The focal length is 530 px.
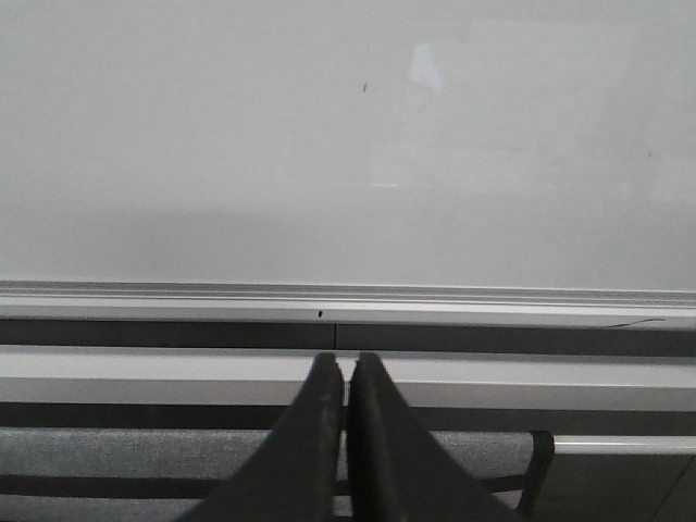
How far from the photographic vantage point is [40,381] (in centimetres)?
25.6

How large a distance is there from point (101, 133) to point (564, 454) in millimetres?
297

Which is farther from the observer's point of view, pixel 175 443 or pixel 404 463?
pixel 175 443

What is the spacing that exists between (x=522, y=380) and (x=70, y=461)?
0.774 feet

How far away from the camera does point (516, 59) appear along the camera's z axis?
20.8 cm

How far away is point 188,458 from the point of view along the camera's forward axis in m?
0.281

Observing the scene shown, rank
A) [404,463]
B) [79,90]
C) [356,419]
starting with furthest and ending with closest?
[79,90], [356,419], [404,463]

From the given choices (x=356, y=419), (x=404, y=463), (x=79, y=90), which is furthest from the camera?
(x=79, y=90)

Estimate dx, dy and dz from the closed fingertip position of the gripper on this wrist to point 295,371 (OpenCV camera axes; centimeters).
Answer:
(-2.5, 3.0, 14.0)

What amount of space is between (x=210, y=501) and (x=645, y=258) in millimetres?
252

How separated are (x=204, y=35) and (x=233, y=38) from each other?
0.011 m

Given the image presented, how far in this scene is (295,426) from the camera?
82 millimetres

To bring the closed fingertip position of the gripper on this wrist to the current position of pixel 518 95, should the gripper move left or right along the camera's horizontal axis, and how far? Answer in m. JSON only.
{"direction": "right", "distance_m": 0.068}

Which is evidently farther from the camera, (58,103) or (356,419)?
(58,103)

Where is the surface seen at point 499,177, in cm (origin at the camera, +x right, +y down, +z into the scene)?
(6.7, -2.7, 23.8)

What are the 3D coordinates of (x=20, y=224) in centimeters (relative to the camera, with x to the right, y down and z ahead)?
(-16.4, -0.7, 27.0)

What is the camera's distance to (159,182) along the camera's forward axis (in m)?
0.251

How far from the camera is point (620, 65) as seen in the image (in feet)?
0.677

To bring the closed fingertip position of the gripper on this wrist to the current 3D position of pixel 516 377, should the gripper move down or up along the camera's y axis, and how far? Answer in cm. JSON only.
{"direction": "down", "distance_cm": 3.5}

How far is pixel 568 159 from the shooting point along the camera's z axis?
0.230 meters

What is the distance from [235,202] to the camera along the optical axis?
255 millimetres

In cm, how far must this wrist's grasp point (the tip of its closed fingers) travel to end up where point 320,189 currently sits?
14.3

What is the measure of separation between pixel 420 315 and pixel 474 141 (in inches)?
3.43

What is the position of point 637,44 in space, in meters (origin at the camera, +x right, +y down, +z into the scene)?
(0.107, -0.073, 0.201)

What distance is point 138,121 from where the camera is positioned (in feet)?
0.767

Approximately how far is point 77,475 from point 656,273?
0.317 metres
